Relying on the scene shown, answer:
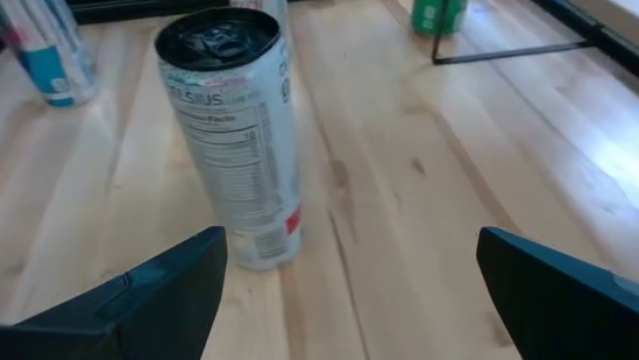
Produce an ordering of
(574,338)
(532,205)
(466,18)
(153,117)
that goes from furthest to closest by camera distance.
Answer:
1. (466,18)
2. (153,117)
3. (532,205)
4. (574,338)

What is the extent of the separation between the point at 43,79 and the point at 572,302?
0.46 m

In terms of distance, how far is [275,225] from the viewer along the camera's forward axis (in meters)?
0.22

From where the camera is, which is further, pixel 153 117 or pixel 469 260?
pixel 153 117

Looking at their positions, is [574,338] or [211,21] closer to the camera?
[574,338]

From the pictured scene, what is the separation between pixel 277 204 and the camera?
0.21m

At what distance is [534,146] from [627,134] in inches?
3.58

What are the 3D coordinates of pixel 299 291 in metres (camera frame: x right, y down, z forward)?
(-0.013, 0.073, 0.248)

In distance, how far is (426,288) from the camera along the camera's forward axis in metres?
0.25

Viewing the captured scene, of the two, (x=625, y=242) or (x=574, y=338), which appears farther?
(x=625, y=242)

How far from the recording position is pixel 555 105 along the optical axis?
1.214ft

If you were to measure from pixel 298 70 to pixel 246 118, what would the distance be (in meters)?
0.28

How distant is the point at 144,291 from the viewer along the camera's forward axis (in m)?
0.07

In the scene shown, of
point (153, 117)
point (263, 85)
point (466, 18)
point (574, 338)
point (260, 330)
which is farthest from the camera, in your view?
point (466, 18)

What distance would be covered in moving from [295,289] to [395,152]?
0.15 metres

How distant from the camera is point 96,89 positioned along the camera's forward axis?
42.2 cm

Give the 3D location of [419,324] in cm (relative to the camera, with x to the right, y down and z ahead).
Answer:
(6.1, 8.9, 23.0)

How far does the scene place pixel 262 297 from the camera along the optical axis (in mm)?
246

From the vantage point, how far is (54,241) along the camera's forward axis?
0.28m

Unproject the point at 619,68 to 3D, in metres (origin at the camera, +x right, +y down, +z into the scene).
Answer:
(0.334, -0.124, 0.411)

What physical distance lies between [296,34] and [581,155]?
35.1cm

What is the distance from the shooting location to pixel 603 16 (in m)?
0.20
